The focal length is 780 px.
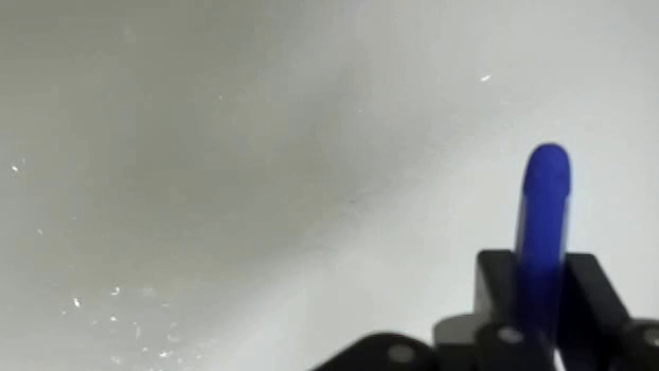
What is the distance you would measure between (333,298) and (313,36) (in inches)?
3.43

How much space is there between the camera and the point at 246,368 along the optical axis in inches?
10.49

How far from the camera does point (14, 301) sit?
0.860ft

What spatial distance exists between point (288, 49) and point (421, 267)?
0.08 m

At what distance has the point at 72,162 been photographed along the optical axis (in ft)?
0.84

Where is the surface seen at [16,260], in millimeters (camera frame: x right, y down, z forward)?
(-100, 24, 261)

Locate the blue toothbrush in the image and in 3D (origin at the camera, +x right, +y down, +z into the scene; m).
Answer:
(542, 218), at (0.042, 0.007, 0.149)

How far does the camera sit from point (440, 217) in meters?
0.26

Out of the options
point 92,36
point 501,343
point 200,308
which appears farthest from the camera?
point 200,308

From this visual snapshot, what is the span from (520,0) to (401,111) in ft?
0.17

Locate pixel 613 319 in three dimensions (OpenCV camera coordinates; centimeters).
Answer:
(5.1, 2.4, 13.3)

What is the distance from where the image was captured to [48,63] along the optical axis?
0.24 meters

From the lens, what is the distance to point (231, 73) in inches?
9.78

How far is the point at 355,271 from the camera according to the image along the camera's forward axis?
263mm

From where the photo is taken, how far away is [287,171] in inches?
10.18

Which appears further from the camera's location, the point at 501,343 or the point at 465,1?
the point at 465,1

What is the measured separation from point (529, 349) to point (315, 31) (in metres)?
0.15
